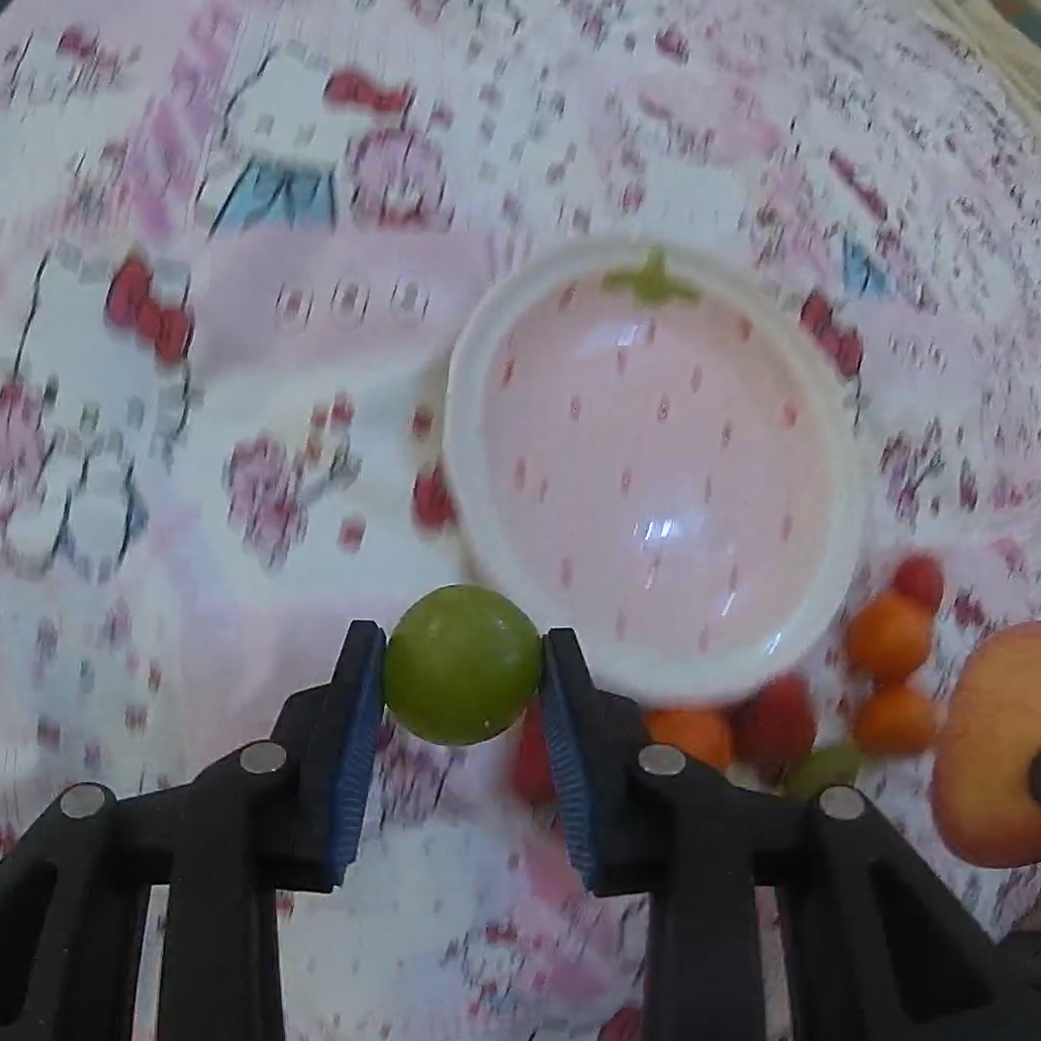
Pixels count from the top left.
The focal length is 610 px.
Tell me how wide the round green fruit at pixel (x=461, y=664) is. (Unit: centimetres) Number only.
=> 3.1
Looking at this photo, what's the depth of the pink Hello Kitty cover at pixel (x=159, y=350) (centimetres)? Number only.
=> 20.8
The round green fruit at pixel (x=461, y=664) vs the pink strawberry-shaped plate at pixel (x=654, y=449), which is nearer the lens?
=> round green fruit
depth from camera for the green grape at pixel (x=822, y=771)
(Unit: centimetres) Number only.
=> 19.7
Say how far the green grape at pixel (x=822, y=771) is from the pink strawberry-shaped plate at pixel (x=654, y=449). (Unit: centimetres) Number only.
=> 15.7
